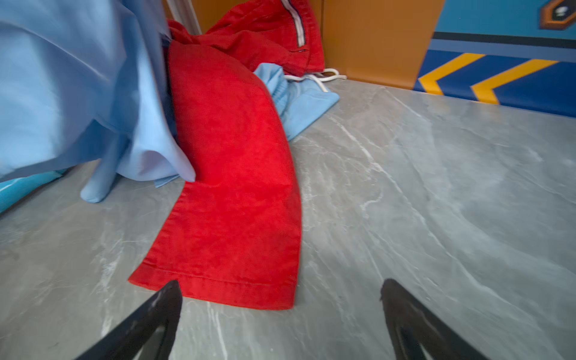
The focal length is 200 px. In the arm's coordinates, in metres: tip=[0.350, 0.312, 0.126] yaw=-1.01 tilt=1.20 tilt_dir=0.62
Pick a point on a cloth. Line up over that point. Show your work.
Cloth: pixel (67, 93)
Going straight down, the gripper lands at: (296, 326)
Offset right in the image ≈ -0.175 m
Offset up in the image ≈ 0.136 m
Image right, in the arm's axes = (cos(yaw), sin(yaw)) = (cos(-1.01), sin(-1.01)) = (0.532, -0.847)
Image up, in the arm's axes = (-sin(yaw), cos(yaw)) = (0.847, 0.532)
Move = offset right · image right + offset up · image up = -0.175 · (0.532, -0.847) + 0.136 · (0.847, 0.532) = (0.022, 0.221) m
Target = tip + move = (0.350, 0.312) + (0.022, 0.221) = (0.372, 0.533) m
Length of the move = √(0.022² + 0.221²) = 0.222 m
Already lined up (within 0.02 m)? 0.222 ≥ 0.02, so no
